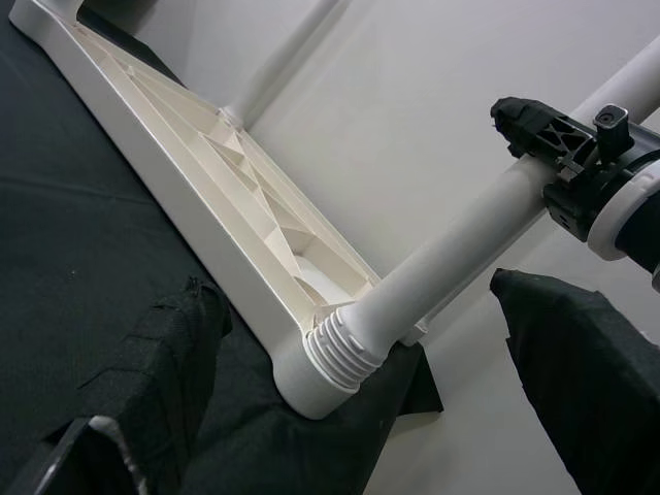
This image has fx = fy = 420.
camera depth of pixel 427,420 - 64.3 centimetres.
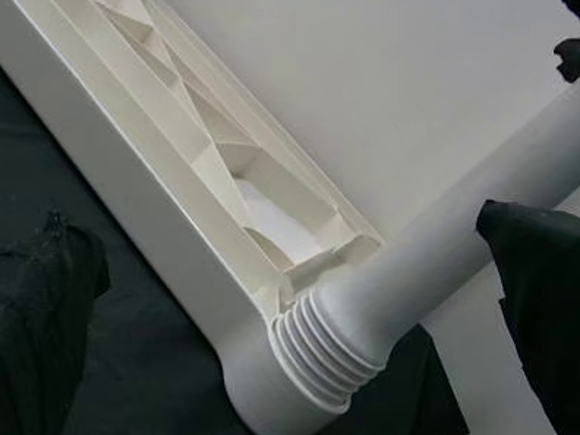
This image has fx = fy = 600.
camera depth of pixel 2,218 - 24.1 centimetres.
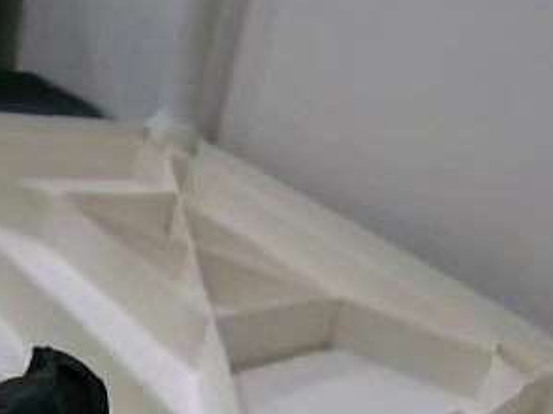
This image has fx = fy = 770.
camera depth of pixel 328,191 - 64.7 centimetres.
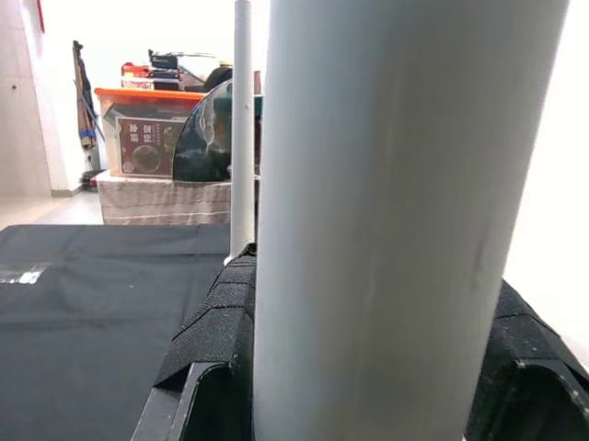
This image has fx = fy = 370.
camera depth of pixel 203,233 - 72.5 centimetres.
